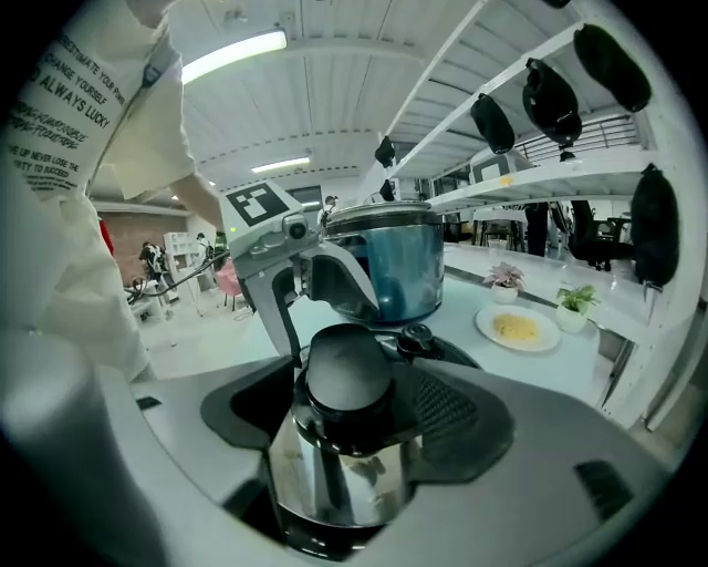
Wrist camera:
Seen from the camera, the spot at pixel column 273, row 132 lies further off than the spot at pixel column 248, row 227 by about 2.08 m.
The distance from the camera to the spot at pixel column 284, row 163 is 2.90 m.
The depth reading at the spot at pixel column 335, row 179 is 4.62 m.
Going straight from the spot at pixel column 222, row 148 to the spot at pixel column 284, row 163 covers 1.27 m.
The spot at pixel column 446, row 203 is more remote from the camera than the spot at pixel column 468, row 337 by 0.66 m.
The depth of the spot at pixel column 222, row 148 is 2.20 m.
